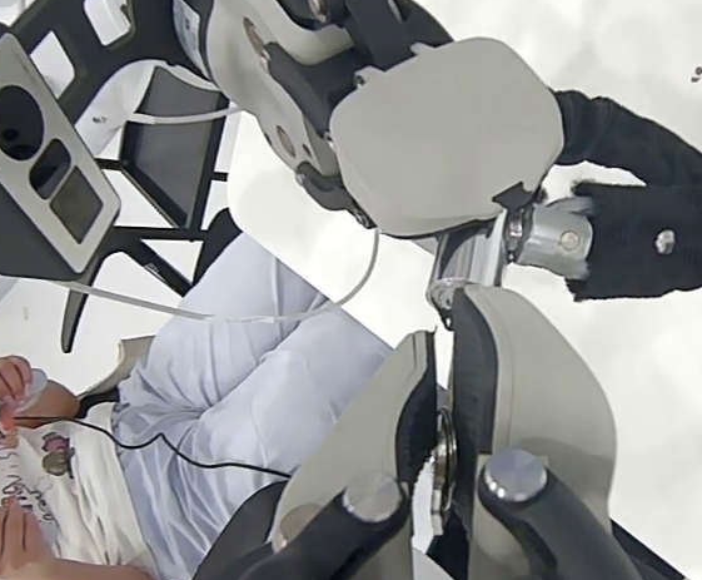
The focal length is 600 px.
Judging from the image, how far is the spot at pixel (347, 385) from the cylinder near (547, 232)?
59.8 cm.
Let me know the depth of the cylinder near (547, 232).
15.1 cm.
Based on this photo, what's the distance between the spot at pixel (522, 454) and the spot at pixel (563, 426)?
1.3 cm.
